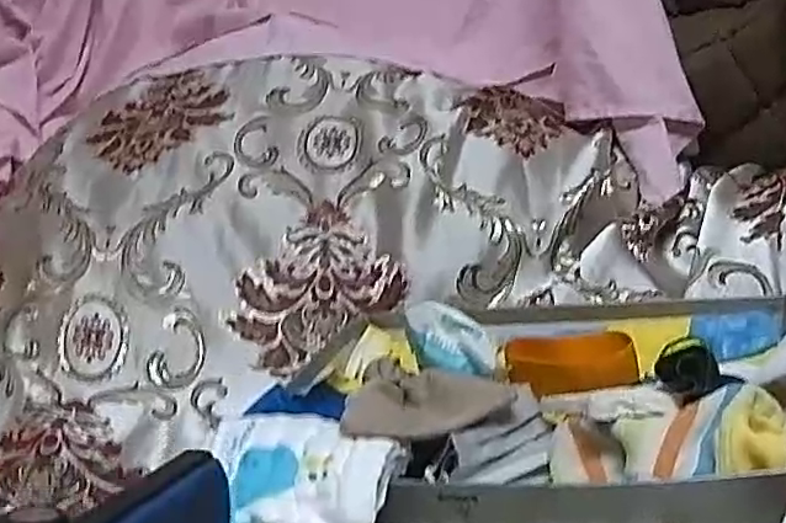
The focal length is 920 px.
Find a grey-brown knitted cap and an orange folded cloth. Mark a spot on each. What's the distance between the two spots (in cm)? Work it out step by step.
Grey-brown knitted cap: pixel (430, 403), depth ~ 57.6 cm
Orange folded cloth: pixel (573, 356), depth ~ 64.2 cm
Difference across the image ~ 9.7 cm
Depth difference = 64.2 - 57.6 = 6.6 cm
Total distance = sqrt(difference across the image**2 + depth difference**2) = sqrt(9.7**2 + 6.6**2) = 11.7 cm
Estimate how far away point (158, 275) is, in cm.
76.3
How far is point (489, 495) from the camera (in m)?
0.496
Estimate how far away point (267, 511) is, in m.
0.483
